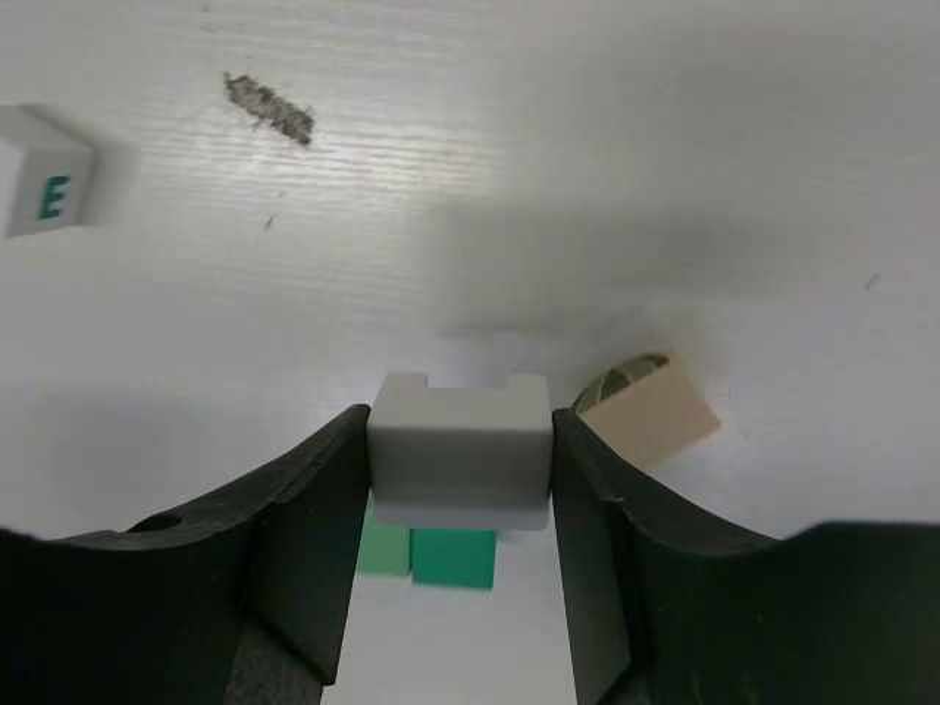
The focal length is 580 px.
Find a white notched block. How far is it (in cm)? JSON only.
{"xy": [458, 456], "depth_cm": 13.5}
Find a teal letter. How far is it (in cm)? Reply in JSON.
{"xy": [53, 187], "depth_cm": 17.9}
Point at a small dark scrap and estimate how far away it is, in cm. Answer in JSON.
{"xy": [256, 99], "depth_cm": 18.3}
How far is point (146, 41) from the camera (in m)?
0.18
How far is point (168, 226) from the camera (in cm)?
19.8
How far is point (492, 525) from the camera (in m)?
0.14
